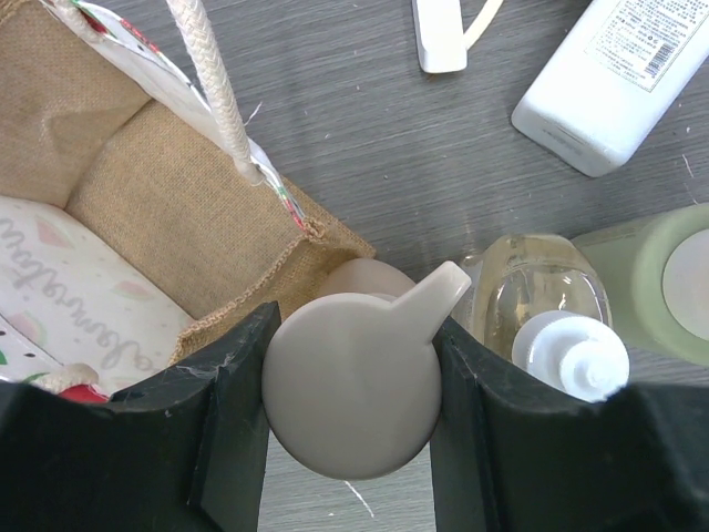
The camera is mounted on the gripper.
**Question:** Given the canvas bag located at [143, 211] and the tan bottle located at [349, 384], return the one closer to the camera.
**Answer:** The tan bottle.

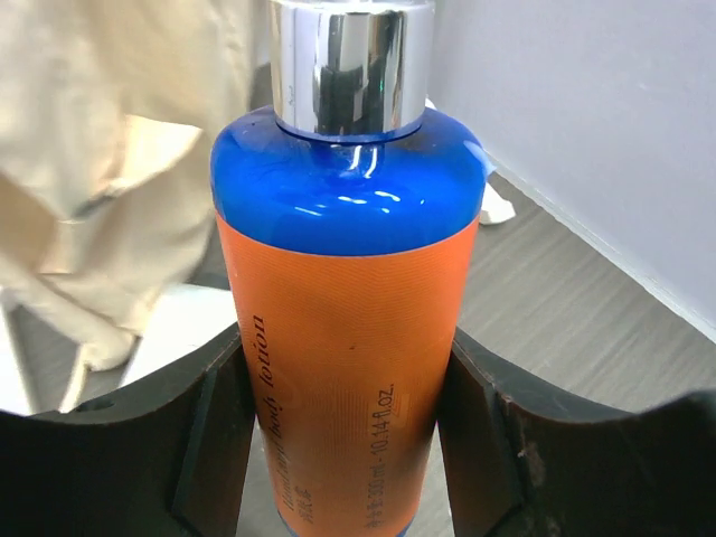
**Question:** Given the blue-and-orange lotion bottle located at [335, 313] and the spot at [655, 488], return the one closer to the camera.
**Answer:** The spot at [655, 488].

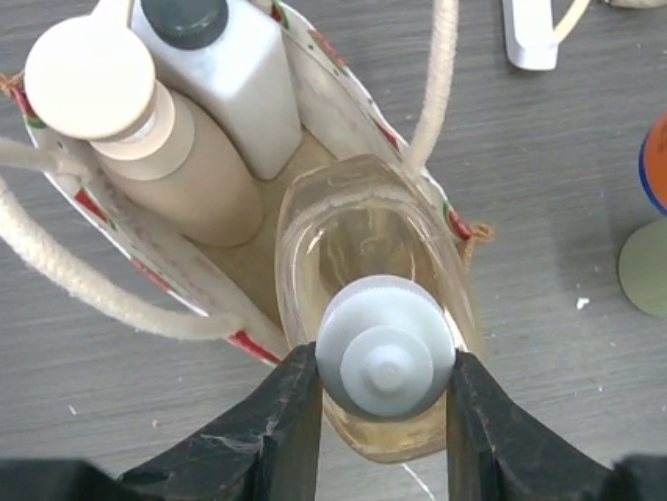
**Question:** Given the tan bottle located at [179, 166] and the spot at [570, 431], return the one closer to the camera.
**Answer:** The tan bottle located at [179, 166].

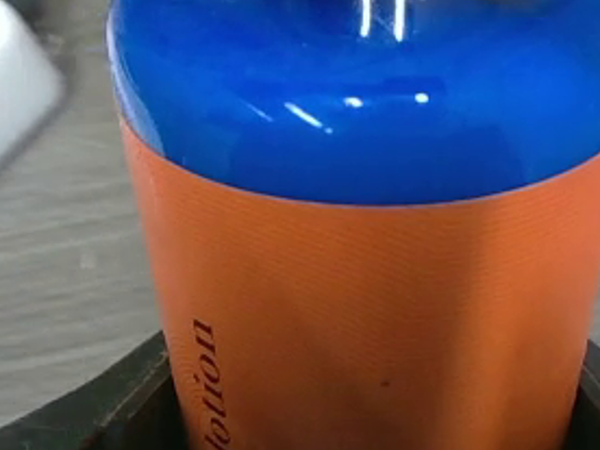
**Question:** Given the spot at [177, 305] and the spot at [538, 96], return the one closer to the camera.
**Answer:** The spot at [538, 96].

